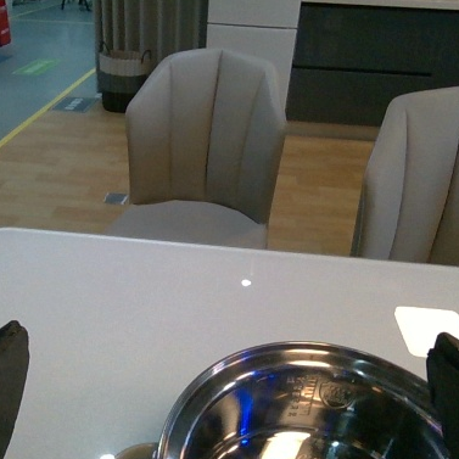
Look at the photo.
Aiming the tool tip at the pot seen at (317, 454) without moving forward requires 104 millimeters to the right and 287 millimeters down.
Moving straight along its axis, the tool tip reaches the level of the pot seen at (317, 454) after 183 millimeters.
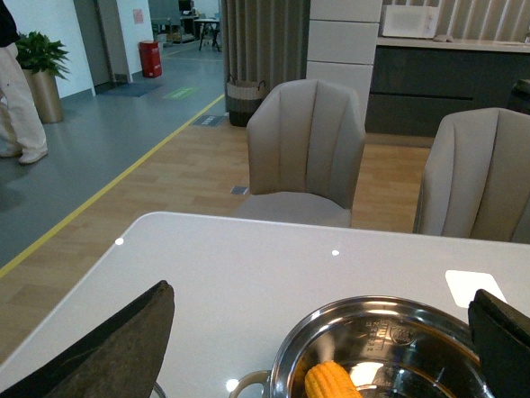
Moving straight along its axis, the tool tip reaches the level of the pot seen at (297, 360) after 153 millimeters.
